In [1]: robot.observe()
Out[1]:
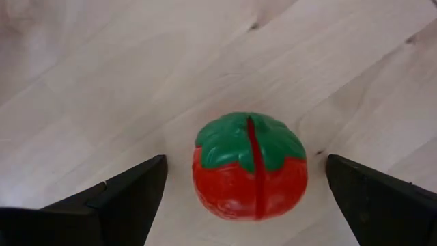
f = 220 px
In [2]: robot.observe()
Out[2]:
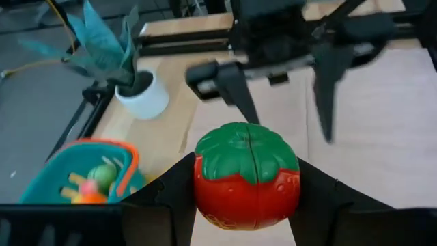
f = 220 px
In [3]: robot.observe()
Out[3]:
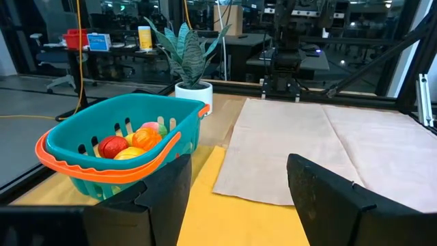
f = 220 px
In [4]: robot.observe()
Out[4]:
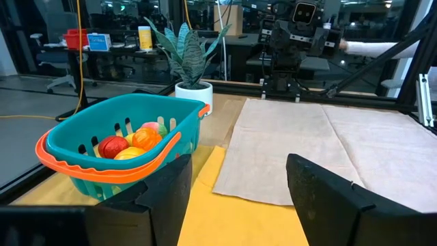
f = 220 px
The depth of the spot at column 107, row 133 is 37.3 cm.
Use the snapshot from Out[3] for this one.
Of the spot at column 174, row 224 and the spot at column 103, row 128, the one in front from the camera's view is the spot at column 174, row 224.
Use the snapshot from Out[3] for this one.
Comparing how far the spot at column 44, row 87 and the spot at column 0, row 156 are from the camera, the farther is the spot at column 44, row 87.
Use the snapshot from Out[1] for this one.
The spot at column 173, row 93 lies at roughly 10.8 cm from the camera.
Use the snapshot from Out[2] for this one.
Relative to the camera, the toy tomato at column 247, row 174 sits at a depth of 7.5 cm.
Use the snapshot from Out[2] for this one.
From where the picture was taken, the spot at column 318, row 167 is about 36.1 cm away.
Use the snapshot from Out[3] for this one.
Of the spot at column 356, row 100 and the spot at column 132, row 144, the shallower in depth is the spot at column 132, row 144.
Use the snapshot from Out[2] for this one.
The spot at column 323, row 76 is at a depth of 19.8 cm.
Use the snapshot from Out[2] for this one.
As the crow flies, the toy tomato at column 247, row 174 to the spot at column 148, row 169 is 39.9 cm.
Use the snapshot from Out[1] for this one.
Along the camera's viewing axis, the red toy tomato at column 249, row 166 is 7.0 cm out.
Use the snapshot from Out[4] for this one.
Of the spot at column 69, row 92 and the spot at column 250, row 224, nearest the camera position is the spot at column 250, row 224.
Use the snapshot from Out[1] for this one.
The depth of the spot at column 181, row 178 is 11.1 cm.
